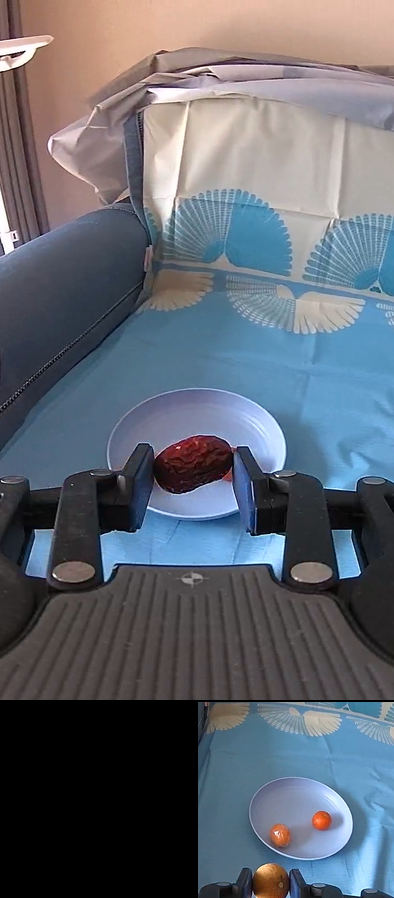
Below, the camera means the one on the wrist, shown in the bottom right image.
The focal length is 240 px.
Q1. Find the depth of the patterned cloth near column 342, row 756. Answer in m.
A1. It's roughly 0.601 metres from the lens.

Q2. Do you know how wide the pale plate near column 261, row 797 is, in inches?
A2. Around 7.8 inches, I'd say.

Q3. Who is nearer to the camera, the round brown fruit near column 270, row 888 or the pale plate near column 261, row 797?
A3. The closer one is the round brown fruit.

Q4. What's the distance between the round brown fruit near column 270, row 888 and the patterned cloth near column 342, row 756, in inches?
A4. About 21.4 inches.

